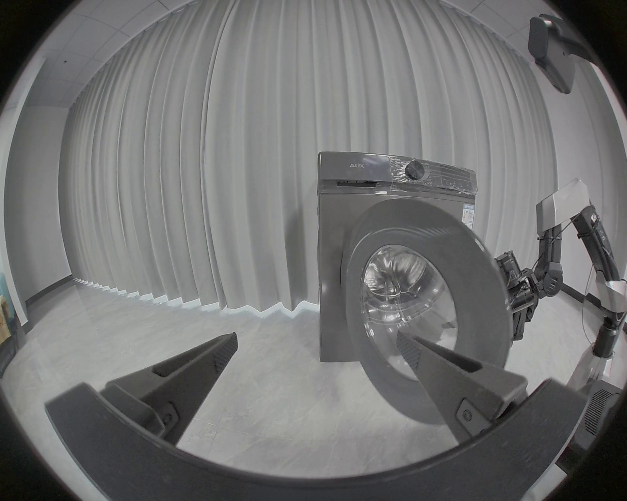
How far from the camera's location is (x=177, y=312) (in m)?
1.013

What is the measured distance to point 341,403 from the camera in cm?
50.7

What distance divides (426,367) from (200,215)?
3.878ft

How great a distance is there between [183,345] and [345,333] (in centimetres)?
89.1

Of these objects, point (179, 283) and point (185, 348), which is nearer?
point (185, 348)

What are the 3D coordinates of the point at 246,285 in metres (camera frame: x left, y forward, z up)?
(0.433, 1.055, -0.231)

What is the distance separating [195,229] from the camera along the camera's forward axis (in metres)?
0.946

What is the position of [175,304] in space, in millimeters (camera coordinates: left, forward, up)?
(1093, 1092, -435)

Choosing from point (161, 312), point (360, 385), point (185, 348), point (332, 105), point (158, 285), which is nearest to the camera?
point (360, 385)

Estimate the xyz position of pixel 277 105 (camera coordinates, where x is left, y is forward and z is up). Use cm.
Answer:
(18.9, 72.0, 76.8)

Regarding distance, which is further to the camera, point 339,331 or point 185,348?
point 185,348

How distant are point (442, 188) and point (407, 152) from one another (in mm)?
558

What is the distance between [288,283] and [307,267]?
15.3cm

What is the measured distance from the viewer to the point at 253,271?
978 mm

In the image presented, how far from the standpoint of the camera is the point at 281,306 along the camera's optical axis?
3.710ft

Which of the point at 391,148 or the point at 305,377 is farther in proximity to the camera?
the point at 391,148

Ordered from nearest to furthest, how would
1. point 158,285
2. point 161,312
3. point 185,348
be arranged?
point 185,348, point 161,312, point 158,285

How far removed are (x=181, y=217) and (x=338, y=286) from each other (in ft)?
3.575

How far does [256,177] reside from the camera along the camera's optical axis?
0.852 metres

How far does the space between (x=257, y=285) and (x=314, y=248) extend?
0.419 meters

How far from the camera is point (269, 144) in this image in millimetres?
800

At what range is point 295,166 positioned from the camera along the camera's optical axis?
0.912 meters

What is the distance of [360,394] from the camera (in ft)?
1.758
